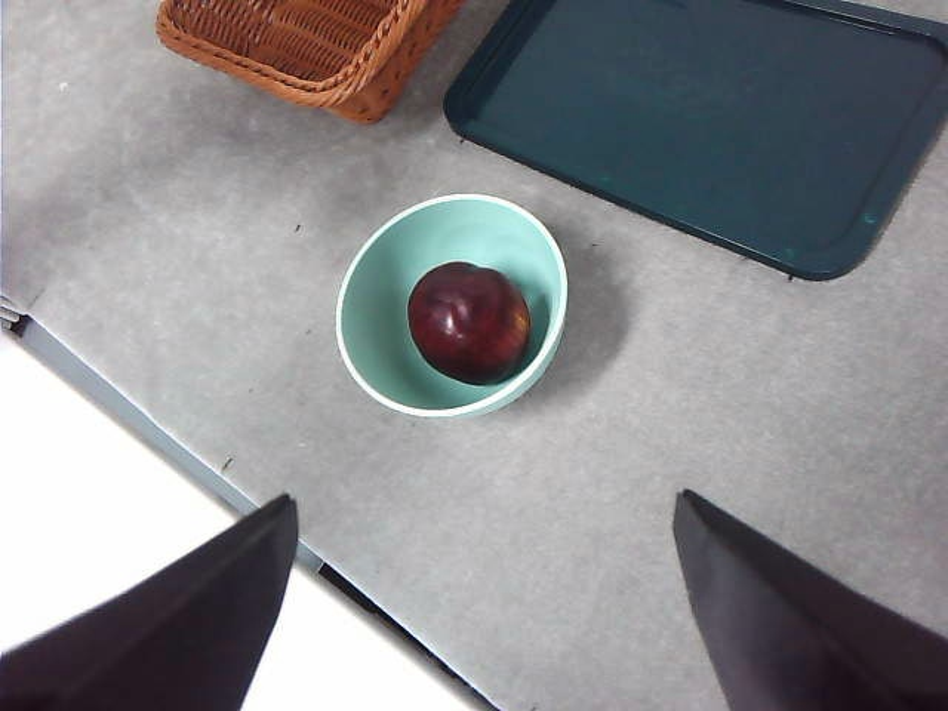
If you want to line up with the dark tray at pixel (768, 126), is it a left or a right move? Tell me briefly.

Easy: right.

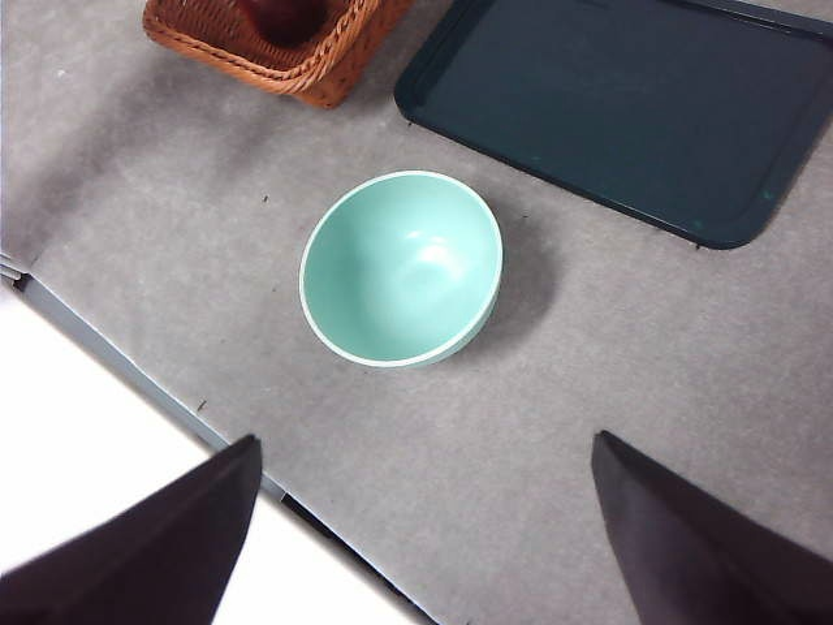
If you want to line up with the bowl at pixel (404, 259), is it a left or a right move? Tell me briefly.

Easy: left.

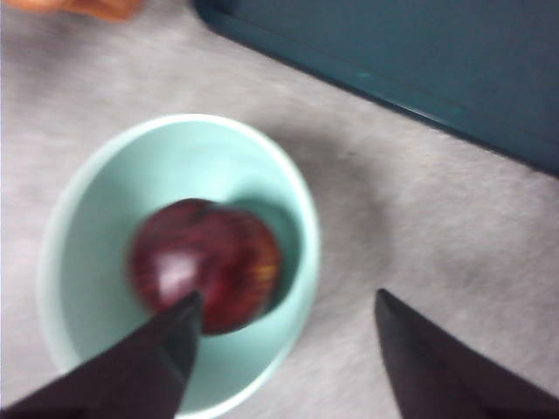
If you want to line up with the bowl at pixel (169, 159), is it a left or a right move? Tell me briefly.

Easy: left.

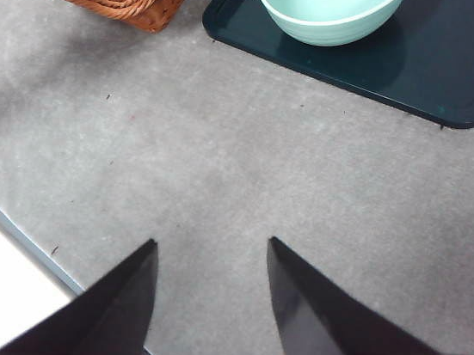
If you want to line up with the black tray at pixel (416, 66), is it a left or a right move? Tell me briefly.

Easy: right.

